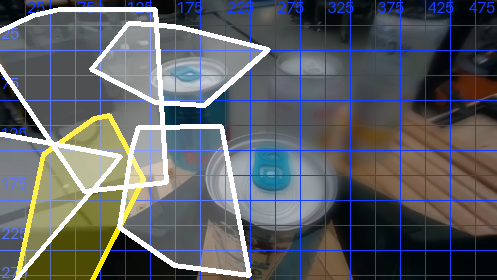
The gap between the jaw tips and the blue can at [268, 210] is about 27 millimeters.
